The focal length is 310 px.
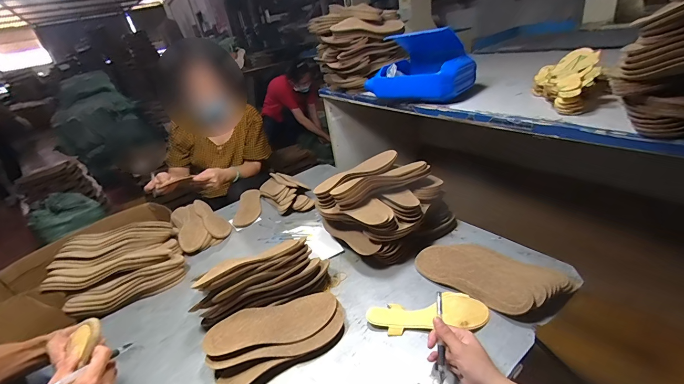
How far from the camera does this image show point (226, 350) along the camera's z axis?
1.871ft

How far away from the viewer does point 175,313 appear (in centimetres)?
76.1

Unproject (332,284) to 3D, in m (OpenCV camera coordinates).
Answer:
(-0.022, 0.220, 0.747)

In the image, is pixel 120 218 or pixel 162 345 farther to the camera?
pixel 120 218

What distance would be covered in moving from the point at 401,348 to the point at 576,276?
396 millimetres

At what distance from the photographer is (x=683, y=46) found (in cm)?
39.7

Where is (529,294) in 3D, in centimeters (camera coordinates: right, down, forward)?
(33.9, 18.6, 56.8)

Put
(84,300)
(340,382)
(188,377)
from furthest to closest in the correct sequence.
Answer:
(84,300) → (188,377) → (340,382)

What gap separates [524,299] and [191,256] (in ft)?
2.86

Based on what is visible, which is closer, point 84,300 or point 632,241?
point 84,300

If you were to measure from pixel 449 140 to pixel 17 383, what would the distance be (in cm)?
162.5

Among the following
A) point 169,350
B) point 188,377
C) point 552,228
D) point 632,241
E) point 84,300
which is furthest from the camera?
point 552,228

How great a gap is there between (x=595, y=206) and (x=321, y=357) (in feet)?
3.46

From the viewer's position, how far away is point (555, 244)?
1.22 metres

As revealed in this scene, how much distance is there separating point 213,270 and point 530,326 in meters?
0.63

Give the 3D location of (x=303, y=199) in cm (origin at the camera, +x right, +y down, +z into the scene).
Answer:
(-13.0, 2.6, 105.4)

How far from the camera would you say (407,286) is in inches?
27.69

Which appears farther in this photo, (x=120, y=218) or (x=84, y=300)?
(x=120, y=218)

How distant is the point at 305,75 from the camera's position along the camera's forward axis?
93.28 inches

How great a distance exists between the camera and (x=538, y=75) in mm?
775

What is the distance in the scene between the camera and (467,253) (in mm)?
685

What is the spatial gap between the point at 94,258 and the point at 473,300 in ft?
3.11

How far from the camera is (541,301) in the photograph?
1.837 ft
